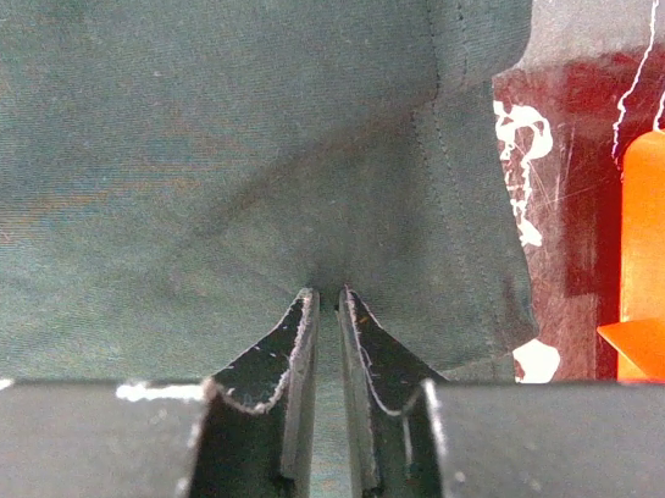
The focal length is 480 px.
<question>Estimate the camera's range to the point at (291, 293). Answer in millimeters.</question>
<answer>152</answer>
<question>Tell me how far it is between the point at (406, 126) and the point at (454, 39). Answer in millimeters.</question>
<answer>25</answer>
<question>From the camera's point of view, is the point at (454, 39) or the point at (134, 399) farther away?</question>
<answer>point at (454, 39)</answer>
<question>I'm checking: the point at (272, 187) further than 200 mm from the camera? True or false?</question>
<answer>false</answer>
